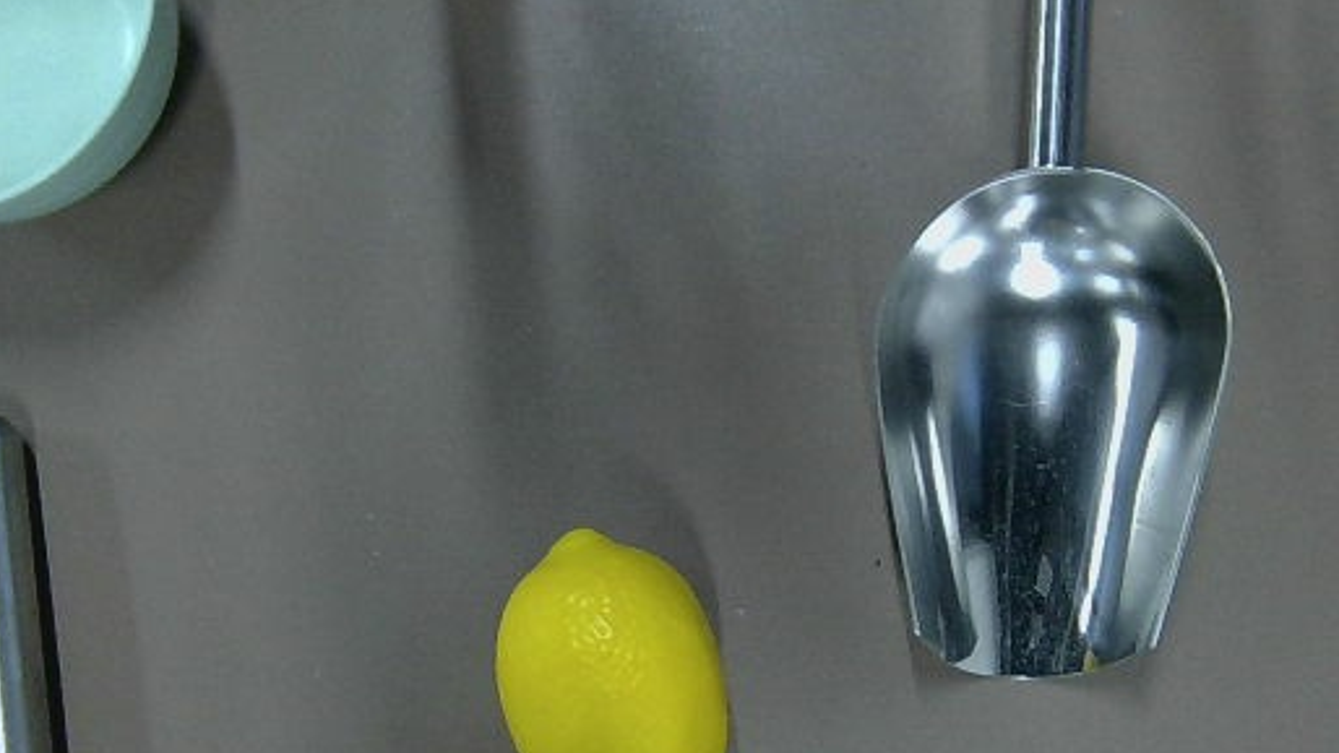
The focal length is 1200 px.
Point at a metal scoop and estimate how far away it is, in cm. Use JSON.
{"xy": [1056, 321], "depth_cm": 34.3}
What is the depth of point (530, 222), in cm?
39.8
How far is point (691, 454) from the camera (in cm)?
38.7
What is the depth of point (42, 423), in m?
0.413
